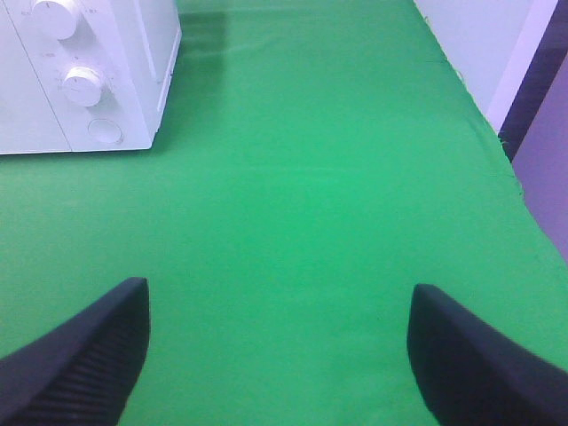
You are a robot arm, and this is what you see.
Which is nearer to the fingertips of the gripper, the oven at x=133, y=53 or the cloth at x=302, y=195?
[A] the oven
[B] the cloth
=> [B]
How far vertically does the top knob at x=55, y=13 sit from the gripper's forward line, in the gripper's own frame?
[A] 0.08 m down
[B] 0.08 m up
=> [B]
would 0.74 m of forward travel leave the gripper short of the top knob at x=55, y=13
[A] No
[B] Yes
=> [A]
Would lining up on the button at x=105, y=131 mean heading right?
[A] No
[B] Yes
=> [A]
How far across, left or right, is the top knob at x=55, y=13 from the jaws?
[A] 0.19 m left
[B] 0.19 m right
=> [A]
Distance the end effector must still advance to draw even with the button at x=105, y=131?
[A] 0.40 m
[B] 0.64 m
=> [A]
